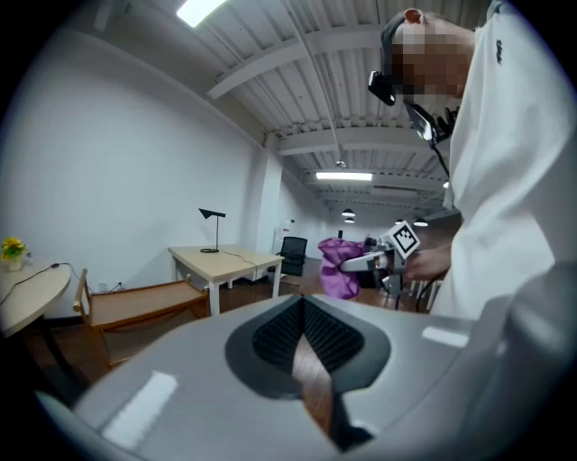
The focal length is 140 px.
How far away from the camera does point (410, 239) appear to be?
23.3 centimetres

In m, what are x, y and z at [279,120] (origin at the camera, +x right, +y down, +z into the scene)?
(-0.195, -1.863, 1.949)

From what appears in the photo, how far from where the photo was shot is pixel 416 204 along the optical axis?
3.956 m

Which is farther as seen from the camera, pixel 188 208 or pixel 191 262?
pixel 188 208

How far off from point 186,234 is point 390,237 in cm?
184.8

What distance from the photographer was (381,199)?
4.504 meters

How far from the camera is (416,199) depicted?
3949mm

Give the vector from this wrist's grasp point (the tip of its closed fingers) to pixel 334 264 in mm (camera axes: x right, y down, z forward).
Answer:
(79, 19, 157)

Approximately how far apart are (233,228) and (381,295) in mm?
2919

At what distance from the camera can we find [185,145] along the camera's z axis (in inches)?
46.61

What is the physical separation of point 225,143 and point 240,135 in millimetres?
353

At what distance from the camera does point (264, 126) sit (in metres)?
2.128

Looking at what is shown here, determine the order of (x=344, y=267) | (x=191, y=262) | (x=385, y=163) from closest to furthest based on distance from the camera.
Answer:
(x=344, y=267), (x=191, y=262), (x=385, y=163)

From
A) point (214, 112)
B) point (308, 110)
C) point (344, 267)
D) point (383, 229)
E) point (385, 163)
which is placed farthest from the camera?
point (383, 229)

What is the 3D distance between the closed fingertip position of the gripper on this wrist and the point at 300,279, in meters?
2.900

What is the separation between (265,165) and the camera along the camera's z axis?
2.244m

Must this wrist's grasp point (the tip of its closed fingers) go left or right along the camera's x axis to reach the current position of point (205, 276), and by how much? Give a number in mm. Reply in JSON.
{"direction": "left", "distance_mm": 624}

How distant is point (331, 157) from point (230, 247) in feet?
9.501

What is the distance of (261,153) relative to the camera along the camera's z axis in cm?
229.3

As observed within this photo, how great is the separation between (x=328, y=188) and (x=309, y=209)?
1123 mm

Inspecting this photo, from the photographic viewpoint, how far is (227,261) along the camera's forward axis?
1138 mm

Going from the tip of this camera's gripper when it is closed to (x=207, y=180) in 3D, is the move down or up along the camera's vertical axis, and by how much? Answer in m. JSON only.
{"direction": "up", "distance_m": 0.686}

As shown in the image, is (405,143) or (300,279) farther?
(300,279)

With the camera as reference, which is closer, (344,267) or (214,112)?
(344,267)

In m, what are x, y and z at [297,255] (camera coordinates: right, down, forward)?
(0.102, 0.470, 2.395)

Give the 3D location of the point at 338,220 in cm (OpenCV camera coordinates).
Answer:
(188.9, -35.9, 526.6)

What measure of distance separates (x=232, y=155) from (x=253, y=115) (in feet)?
2.773
